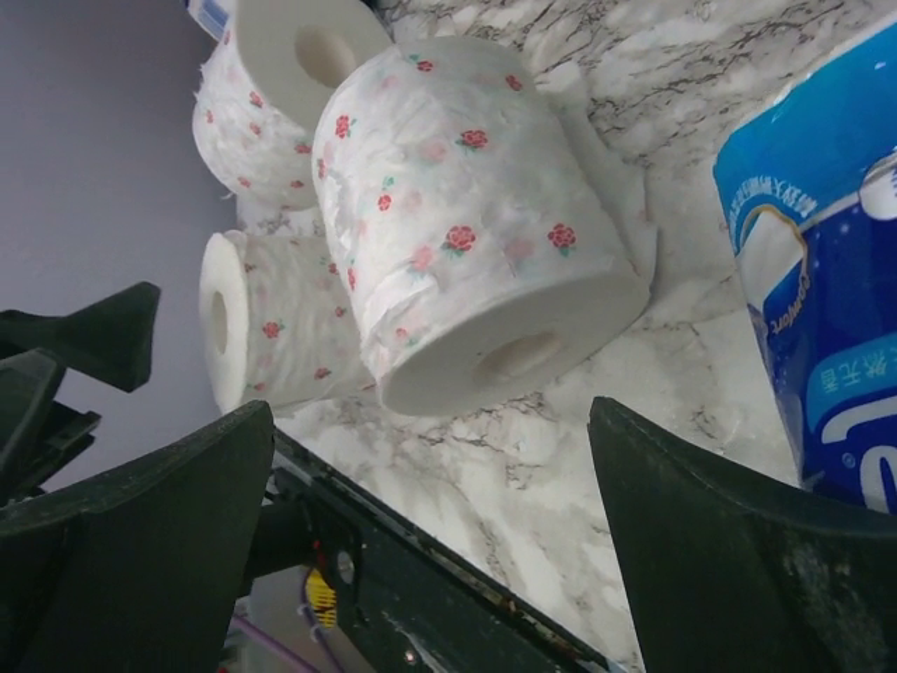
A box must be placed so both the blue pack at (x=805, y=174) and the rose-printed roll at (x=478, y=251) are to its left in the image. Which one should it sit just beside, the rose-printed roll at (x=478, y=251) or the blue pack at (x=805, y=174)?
The blue pack.

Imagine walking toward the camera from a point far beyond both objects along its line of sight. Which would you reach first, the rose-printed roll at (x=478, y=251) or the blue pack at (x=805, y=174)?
The rose-printed roll.

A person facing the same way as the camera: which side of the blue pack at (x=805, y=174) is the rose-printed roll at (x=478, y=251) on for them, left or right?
Left.

